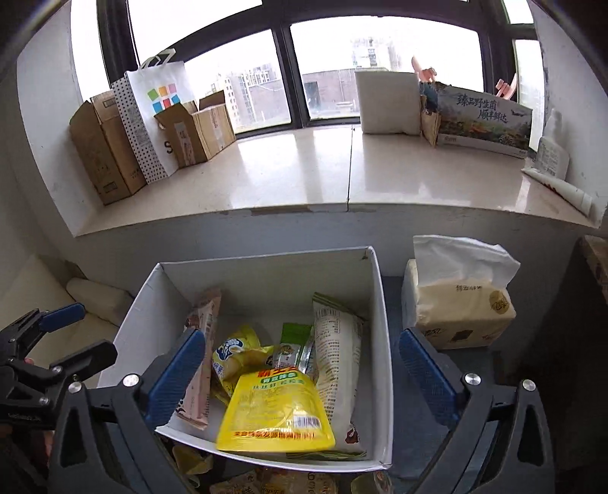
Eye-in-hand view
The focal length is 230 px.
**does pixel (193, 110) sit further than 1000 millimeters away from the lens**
no

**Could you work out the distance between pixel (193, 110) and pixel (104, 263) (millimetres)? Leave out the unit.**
638

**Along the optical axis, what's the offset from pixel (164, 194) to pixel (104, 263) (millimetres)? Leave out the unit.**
84

